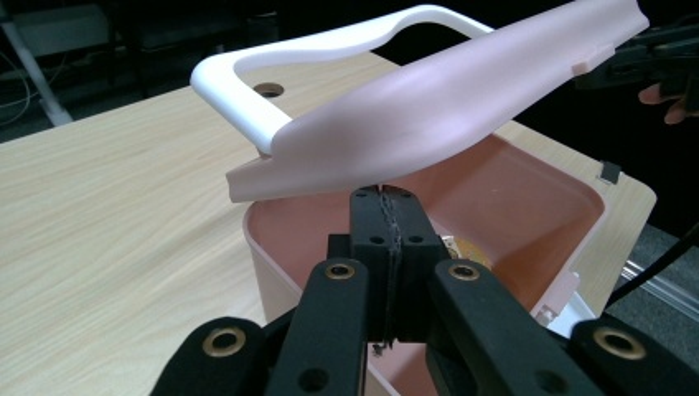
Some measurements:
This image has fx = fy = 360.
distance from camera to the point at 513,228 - 32.2 centimeters
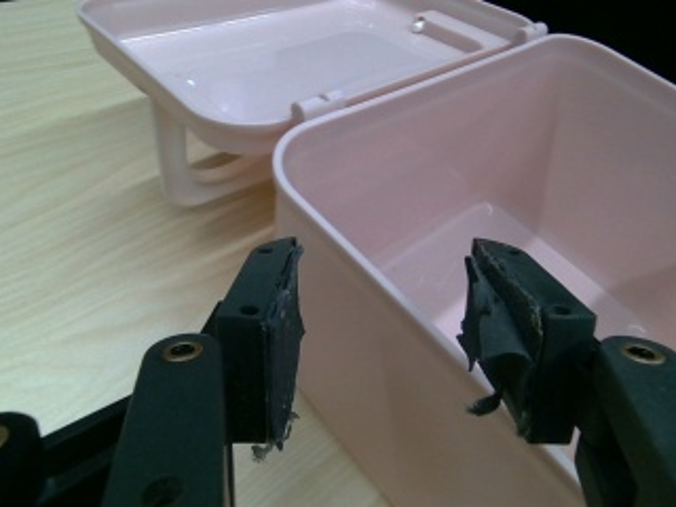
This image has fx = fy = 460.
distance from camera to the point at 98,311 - 24.0 centimeters
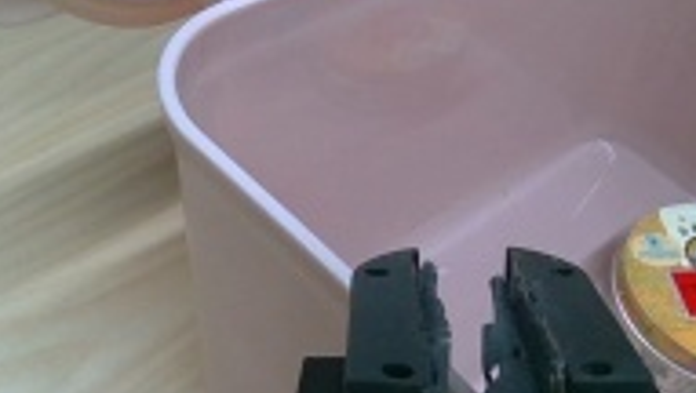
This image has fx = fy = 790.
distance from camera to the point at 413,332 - 8.6 centimeters
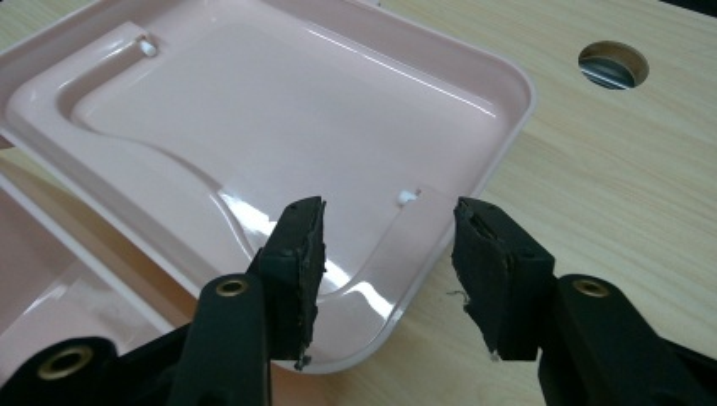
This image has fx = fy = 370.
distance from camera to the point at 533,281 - 6.9 centimeters
